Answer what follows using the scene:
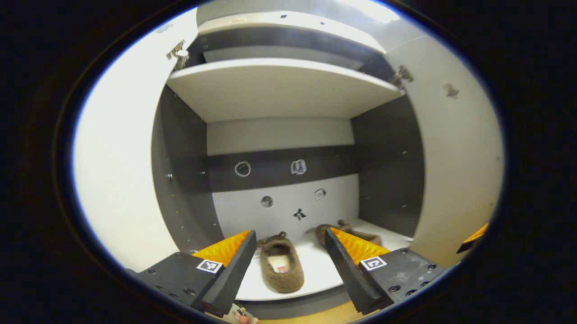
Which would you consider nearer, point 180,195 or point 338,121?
point 180,195

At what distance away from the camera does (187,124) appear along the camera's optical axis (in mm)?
245

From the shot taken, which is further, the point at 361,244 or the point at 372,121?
the point at 372,121

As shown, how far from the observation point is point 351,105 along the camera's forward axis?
0.353 m

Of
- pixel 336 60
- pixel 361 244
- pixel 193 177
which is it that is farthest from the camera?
pixel 336 60

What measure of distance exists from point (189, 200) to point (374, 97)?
0.510 m

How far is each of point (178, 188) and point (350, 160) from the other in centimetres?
48.9

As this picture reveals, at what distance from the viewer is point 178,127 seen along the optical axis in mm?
205

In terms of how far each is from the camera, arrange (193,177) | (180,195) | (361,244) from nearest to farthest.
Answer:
(361,244)
(180,195)
(193,177)

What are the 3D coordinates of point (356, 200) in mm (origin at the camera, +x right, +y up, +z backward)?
(248, -151, -471)

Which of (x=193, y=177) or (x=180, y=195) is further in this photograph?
(x=193, y=177)

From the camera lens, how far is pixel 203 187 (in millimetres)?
312

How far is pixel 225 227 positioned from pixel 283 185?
242 mm

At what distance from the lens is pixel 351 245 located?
95 mm

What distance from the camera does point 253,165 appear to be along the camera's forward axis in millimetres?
398

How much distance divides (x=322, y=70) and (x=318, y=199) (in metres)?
0.397

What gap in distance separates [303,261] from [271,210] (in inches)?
7.61

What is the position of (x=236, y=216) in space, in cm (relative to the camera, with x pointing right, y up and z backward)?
(-15.4, -17.8, -38.4)

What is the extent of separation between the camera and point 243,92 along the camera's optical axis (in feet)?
0.825

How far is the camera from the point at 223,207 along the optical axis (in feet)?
1.237

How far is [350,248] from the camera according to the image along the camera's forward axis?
0.092 m

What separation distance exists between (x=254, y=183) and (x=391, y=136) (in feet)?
1.361

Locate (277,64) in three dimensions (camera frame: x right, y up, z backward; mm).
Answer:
(-18, 183, -180)
